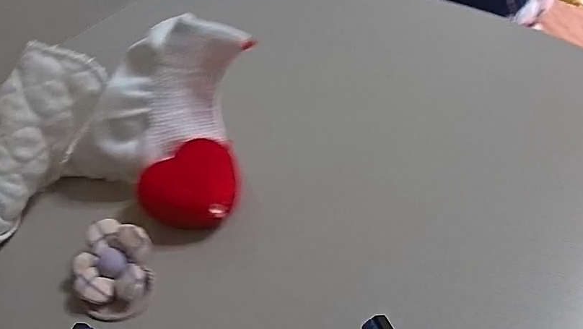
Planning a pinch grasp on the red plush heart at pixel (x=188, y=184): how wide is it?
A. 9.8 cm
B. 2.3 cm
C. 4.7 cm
C. 4.7 cm

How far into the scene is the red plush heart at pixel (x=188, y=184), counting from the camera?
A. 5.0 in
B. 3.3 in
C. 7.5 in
C. 7.5 in

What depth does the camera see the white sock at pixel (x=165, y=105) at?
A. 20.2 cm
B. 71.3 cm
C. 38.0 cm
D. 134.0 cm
A. 20.2 cm

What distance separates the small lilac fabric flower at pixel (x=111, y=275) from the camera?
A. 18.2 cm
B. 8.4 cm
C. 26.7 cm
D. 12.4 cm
A. 18.2 cm

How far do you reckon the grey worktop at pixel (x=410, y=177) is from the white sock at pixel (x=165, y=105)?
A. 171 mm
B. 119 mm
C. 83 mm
B. 119 mm

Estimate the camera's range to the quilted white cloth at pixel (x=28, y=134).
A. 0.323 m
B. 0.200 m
B. 0.200 m

